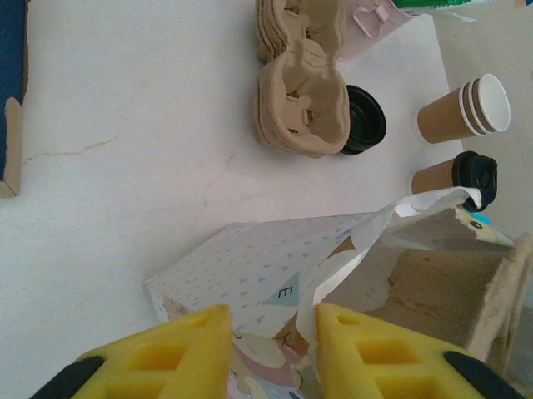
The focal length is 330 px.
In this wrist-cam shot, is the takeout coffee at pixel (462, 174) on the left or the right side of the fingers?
right

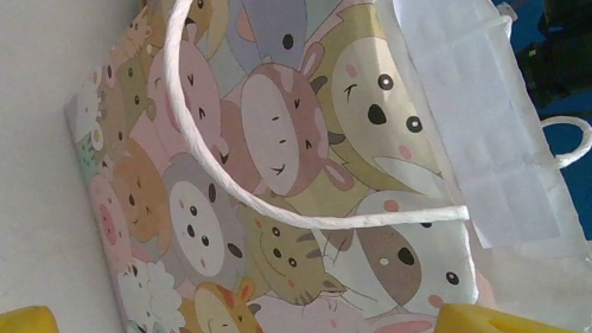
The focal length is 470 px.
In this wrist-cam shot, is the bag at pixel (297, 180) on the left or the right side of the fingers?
right

